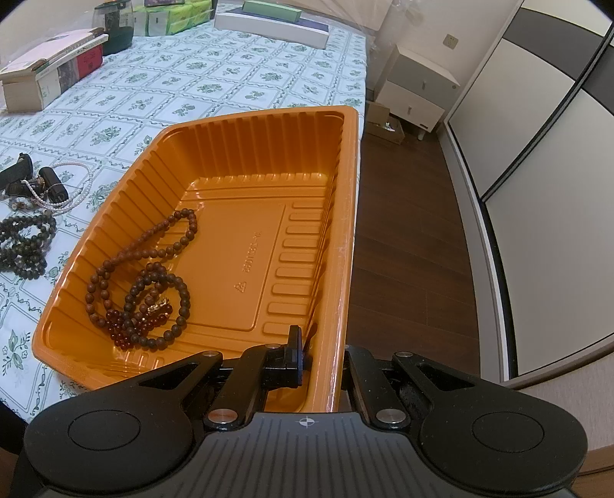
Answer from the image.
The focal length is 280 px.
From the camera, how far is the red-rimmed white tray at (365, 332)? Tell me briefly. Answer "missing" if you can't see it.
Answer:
missing
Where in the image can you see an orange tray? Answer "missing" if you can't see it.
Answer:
(269, 126)
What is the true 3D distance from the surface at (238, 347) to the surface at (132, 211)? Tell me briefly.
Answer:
It comes to 15.4 cm.
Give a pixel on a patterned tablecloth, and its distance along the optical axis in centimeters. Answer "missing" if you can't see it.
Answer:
(192, 88), 40.3 cm
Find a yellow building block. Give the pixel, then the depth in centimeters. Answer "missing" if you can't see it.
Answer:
missing
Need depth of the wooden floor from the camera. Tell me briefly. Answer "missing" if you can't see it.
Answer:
The depth is 110.6 cm.
